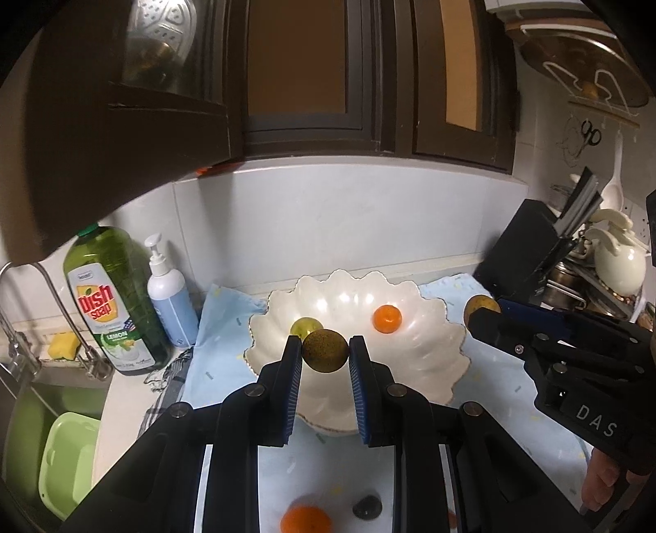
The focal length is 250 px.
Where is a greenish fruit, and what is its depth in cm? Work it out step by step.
Position in the image: (301, 325)
Endpoints: (292, 335), (316, 320)
Span in the image = sqrt((316 - 292)**2 + (335 - 320)**2) = 28 px
Physical span ~ 3.9 cm
Depth = focal length * physical span / span in the image = 250 * 3.9 / 28 = 34.8 cm
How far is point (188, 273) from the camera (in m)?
0.360
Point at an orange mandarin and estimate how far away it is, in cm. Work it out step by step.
Position in the image: (386, 317)
Endpoints: (387, 304), (387, 333)
Span in the image = 333 - 304 = 29 px
Physical span ~ 4.5 cm
Depth = focal length * physical span / span in the image = 250 * 4.5 / 29 = 38.8 cm
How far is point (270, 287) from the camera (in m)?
0.415
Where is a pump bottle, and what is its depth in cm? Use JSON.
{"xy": [170, 295], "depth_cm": 29.4}
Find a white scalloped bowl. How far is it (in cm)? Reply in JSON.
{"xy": [414, 369], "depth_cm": 31.5}
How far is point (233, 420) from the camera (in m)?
0.062
